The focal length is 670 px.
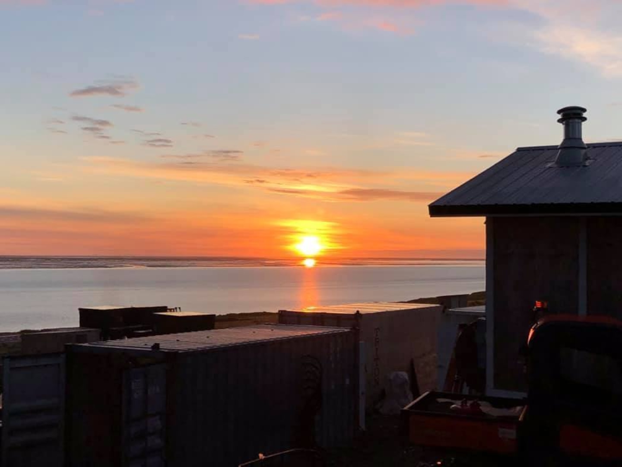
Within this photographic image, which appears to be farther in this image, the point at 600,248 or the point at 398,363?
the point at 398,363

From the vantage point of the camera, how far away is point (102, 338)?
29172 mm

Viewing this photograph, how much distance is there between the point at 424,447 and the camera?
825 centimetres

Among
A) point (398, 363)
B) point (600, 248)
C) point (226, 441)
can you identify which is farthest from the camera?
point (398, 363)

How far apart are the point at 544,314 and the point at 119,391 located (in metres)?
8.44

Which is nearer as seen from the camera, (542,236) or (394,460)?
(542,236)

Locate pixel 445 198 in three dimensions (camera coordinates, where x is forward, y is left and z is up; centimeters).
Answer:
(1345, -270, 71)

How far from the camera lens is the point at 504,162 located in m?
15.8

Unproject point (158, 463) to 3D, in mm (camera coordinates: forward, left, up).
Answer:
(13570, 3079, -4651)

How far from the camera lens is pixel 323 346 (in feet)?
60.5

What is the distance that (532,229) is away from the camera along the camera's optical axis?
13000mm

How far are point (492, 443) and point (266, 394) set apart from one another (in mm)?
9362

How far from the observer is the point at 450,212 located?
43.2 feet

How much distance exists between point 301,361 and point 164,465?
489 cm

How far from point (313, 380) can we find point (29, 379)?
22.6 ft

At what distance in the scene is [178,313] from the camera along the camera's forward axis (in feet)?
95.0

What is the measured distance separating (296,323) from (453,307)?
25.9 ft

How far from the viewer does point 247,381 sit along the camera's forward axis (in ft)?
51.4

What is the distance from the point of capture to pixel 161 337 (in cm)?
1650

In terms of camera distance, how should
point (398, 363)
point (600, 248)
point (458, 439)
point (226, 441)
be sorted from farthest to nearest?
point (398, 363) > point (226, 441) > point (600, 248) > point (458, 439)

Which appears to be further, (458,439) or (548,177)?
(548,177)

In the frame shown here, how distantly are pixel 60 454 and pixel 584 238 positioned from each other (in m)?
11.7

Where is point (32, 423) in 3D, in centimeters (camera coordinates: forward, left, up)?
(1438, 597, -407)
